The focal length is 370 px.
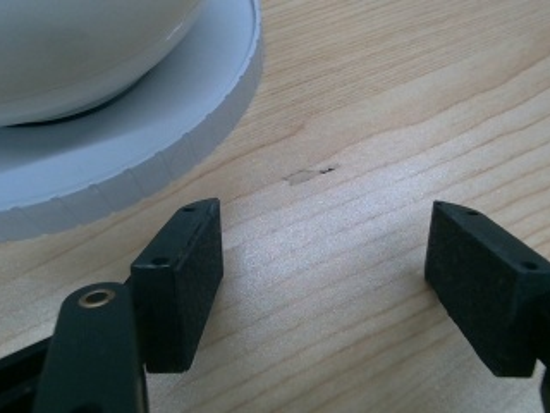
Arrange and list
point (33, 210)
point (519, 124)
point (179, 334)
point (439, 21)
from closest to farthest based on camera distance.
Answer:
point (179, 334) → point (33, 210) → point (519, 124) → point (439, 21)

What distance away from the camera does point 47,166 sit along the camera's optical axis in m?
0.110

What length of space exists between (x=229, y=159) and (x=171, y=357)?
0.238 ft

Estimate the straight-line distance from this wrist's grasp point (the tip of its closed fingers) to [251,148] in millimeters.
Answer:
39

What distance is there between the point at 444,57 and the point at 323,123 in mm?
65

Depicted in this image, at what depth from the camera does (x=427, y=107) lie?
0.457 feet

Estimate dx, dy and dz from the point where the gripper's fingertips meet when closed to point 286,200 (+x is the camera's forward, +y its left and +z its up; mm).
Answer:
(6, 10, 9)

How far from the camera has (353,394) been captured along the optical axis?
0.091 metres

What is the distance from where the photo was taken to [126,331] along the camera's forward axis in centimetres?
5.8

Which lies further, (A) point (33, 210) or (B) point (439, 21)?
(B) point (439, 21)

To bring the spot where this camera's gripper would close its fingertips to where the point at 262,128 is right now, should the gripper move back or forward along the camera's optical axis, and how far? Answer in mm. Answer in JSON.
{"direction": "forward", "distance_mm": 22}

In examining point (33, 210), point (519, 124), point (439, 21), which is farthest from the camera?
point (439, 21)

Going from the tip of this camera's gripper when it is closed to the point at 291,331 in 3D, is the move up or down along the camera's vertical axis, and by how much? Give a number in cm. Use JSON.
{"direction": "down", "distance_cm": 2.5}

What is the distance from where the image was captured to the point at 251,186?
0.400ft

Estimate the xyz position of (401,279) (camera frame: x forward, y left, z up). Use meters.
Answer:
(0.106, -0.036, -0.021)

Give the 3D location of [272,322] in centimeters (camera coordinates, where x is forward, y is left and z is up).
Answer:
(10.0, 0.1, -3.1)

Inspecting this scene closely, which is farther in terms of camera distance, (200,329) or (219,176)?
(219,176)

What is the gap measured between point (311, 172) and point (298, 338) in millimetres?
53

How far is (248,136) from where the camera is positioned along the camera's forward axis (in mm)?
132

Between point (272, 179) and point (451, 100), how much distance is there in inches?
3.07

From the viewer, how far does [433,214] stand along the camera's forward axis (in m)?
0.088

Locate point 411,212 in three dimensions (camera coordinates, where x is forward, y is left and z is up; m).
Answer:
(0.116, -0.043, -0.002)

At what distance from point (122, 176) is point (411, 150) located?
95mm

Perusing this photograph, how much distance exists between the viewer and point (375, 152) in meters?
0.129

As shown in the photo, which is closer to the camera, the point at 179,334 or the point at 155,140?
the point at 179,334

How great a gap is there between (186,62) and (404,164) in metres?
0.084

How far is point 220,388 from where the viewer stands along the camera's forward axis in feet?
0.303
